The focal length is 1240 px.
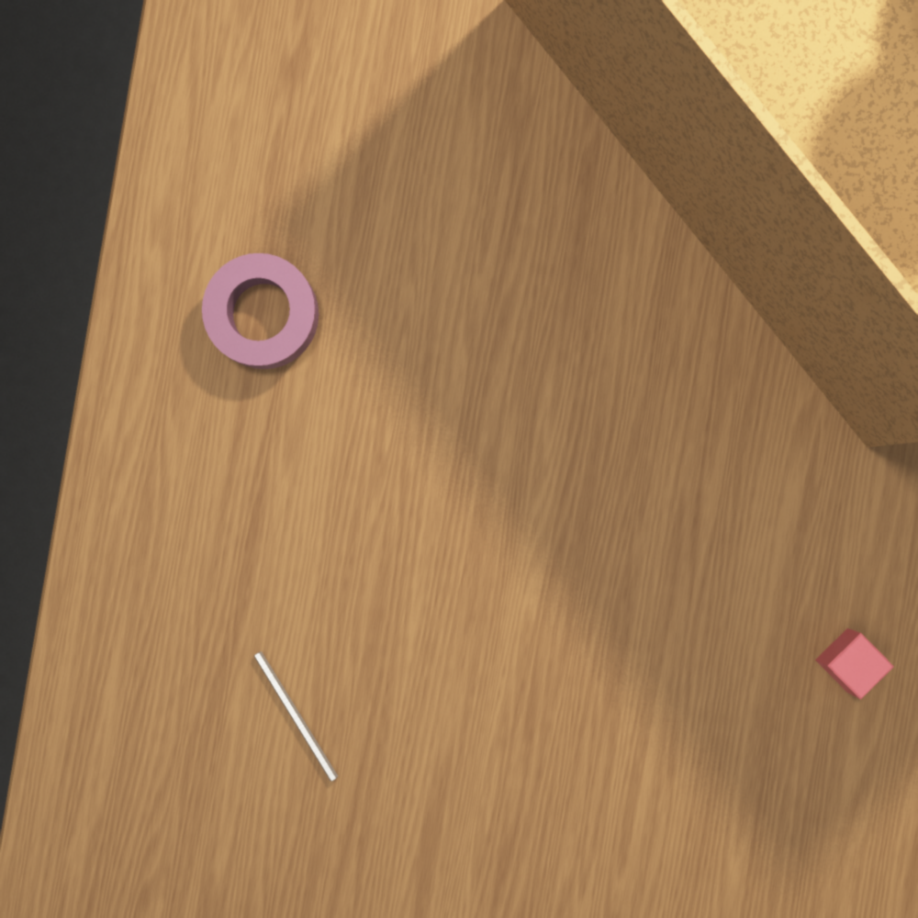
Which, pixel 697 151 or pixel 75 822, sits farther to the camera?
pixel 75 822

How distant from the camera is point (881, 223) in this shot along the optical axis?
0.643m

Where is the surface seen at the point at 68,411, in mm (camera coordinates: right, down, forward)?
(-458, -55, 1456)

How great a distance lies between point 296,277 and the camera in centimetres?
62.7

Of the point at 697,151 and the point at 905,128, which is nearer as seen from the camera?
the point at 697,151

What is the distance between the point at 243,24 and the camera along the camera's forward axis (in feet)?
2.130

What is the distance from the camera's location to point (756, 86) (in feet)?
2.117

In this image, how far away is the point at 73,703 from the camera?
64.0 centimetres

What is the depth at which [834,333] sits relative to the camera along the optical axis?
568 mm

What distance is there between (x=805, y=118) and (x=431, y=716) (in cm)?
36.5

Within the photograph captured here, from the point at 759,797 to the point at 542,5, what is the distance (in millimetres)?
412

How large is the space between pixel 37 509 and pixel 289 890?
0.874 meters

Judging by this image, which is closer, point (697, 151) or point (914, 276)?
point (697, 151)

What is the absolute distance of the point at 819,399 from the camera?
2.113 ft

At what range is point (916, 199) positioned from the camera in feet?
2.112

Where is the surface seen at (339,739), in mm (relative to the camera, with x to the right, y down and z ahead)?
(-62, 144, 640)

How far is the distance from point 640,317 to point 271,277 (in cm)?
19.1
